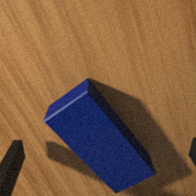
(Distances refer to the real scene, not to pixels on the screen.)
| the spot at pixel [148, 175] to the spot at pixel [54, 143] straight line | 62 mm |
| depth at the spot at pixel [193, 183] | 158 mm |
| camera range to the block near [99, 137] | 116 mm |
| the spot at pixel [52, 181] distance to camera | 155 mm |
